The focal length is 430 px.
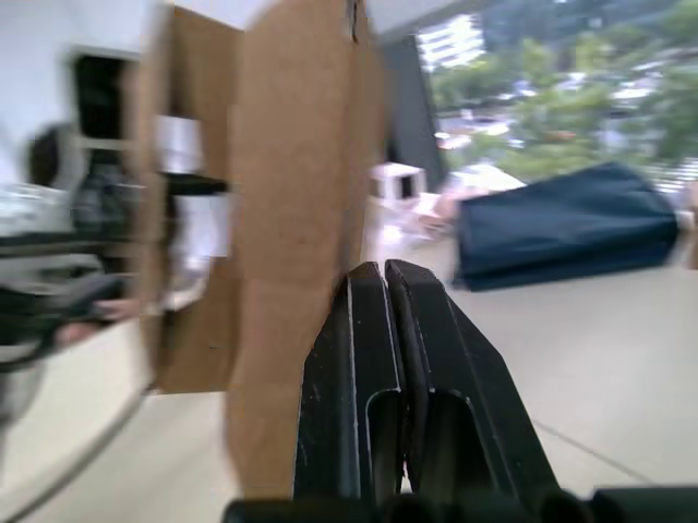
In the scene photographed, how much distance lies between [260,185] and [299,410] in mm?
53

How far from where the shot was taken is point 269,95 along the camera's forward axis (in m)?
0.094

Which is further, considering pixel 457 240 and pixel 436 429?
pixel 457 240

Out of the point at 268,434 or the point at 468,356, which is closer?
the point at 468,356

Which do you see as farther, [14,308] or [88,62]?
[14,308]

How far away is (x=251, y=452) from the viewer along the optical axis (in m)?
0.100

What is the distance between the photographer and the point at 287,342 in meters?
0.091

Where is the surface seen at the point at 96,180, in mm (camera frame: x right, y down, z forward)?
(-119, -37, 199)

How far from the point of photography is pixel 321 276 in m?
0.085

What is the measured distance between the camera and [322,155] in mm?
84

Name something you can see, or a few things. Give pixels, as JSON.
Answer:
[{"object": "navy pouch", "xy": [566, 223]}]

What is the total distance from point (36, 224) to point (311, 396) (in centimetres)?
26.1

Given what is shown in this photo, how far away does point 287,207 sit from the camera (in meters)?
0.090

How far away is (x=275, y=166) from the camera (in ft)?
0.303

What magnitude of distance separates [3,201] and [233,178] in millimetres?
227

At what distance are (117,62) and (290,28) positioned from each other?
0.144m

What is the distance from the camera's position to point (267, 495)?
0.097 meters

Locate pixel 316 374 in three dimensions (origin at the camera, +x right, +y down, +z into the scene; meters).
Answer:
(-0.005, 0.017, 0.063)
